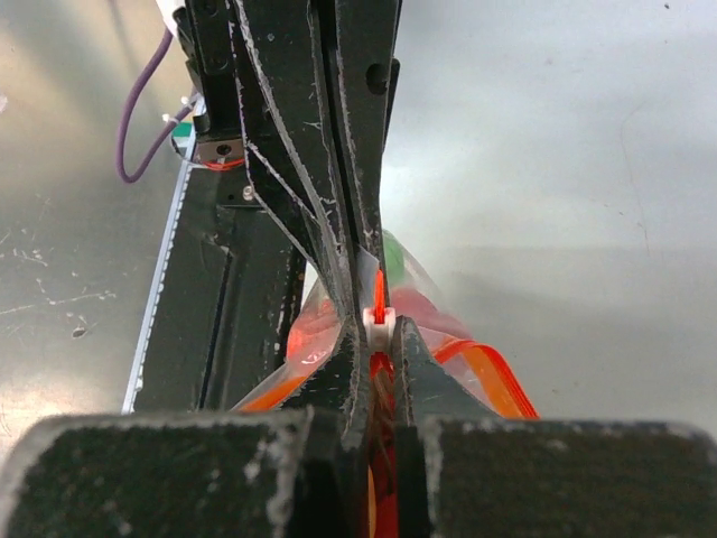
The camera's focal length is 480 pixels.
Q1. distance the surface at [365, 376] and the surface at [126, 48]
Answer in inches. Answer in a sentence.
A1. My estimate is 25 in.

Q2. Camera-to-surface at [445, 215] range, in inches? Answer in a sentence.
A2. It's roughly 18 in from the lens.

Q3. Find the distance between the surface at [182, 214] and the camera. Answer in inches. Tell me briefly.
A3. About 19 in.

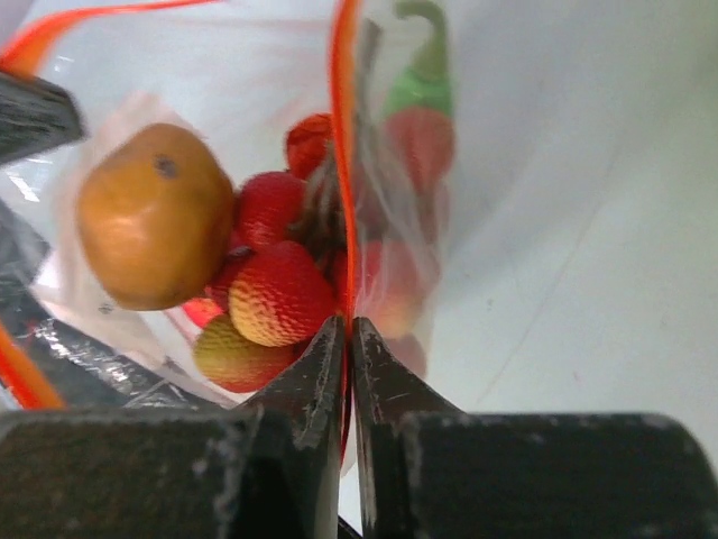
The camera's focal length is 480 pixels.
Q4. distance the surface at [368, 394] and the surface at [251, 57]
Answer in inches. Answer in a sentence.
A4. My estimate is 17 in.

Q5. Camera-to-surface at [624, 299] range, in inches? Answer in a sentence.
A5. It's roughly 12 in from the lens.

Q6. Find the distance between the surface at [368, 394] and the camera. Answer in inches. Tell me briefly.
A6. About 3 in.

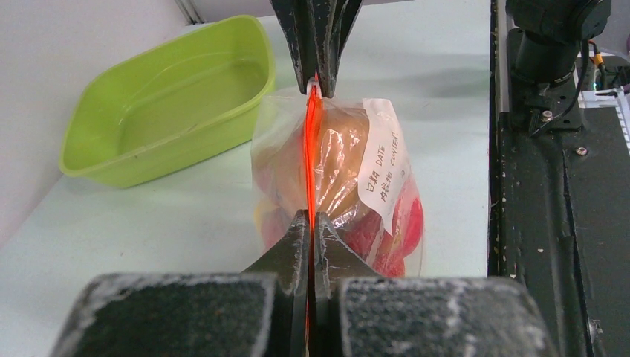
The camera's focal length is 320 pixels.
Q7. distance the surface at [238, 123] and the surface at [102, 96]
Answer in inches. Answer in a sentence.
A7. My estimate is 13 in.

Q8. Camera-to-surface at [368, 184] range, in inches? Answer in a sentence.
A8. It's roughly 7 in from the lens.

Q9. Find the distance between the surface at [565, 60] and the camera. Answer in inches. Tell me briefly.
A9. About 14 in.

